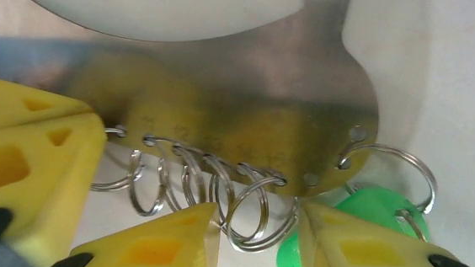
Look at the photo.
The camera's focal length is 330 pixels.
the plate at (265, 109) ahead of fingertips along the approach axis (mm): 12
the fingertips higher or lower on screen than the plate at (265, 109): lower
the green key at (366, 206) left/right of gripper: right
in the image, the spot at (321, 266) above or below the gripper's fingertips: below
